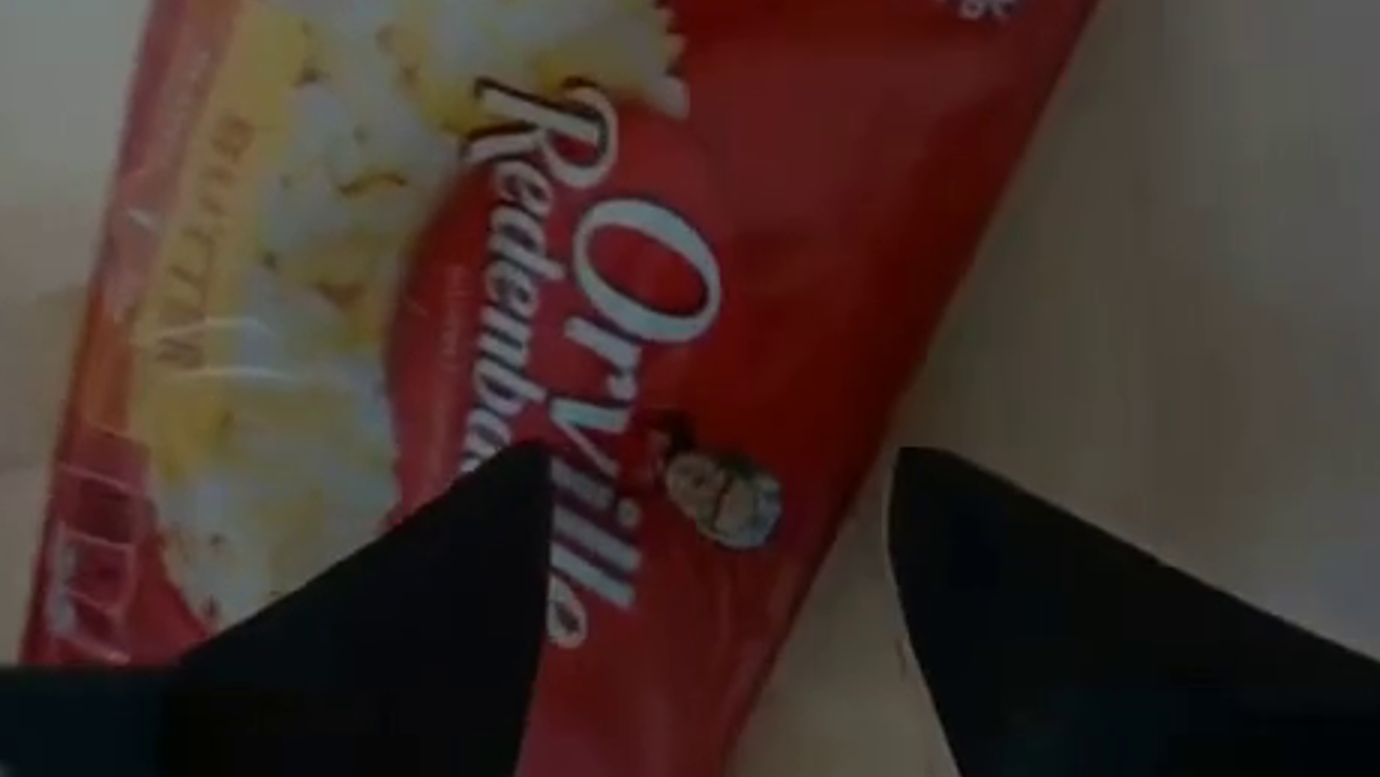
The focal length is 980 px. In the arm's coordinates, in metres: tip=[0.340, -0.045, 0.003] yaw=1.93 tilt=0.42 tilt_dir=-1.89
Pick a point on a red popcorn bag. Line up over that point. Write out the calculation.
Red popcorn bag: pixel (613, 40)
Going straight down, the gripper lands at: (738, 494)
Gap right in the picture ~ -0.010 m
Gap up in the picture ~ 0.048 m
Picture right, in the arm's axes = (cos(yaw), sin(yaw)) = (cos(1.93), sin(1.93)) = (-0.352, 0.936)
Picture up, in the arm's axes = (-sin(yaw), cos(yaw)) = (-0.936, -0.352)
Move = gap right * picture right + gap up * picture up = -0.010 * (-0.352, 0.936) + 0.048 * (-0.936, -0.352) = (-0.041, -0.026) m
Target = tip + move = (0.340, -0.045) + (-0.041, -0.026) = (0.299, -0.071) m
Length of the move = sqrt((-0.041)**2 + (-0.026)**2) = 0.049 m
Lined up before the move (within 0.02 m)? 0.049 >= 0.02, so no
